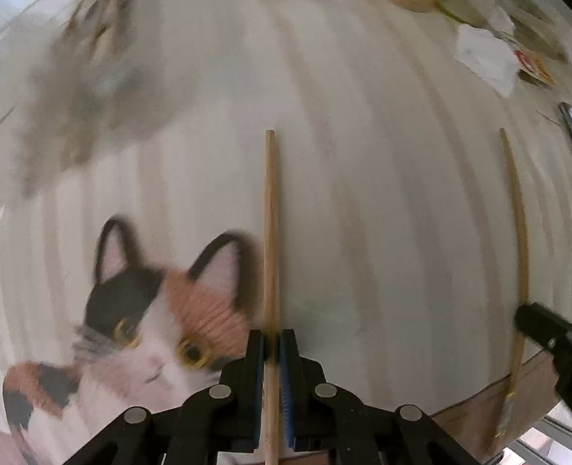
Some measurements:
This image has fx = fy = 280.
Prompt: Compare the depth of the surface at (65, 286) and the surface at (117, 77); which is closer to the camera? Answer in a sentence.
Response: Of the two, the surface at (65, 286) and the surface at (117, 77), the one nearest the camera is the surface at (65, 286).

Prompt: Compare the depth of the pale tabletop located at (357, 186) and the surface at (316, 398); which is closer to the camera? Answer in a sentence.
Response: Of the two, the pale tabletop located at (357, 186) and the surface at (316, 398), the one nearest the camera is the surface at (316, 398).

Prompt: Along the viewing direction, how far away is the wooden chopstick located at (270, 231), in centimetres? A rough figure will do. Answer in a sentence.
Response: The distance from the camera to the wooden chopstick located at (270, 231) comes out to 14 centimeters.

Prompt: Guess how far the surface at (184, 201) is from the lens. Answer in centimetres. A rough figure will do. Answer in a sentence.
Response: The surface at (184, 201) sits 15 centimeters from the camera.

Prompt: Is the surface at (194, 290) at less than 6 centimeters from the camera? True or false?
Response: False.

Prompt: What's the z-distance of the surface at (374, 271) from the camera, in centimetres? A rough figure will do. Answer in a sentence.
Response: The z-distance from the camera to the surface at (374, 271) is 14 centimeters.

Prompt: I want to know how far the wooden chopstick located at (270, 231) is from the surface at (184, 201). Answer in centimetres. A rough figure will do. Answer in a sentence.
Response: A string stretched from the wooden chopstick located at (270, 231) to the surface at (184, 201) would measure 5 centimeters.

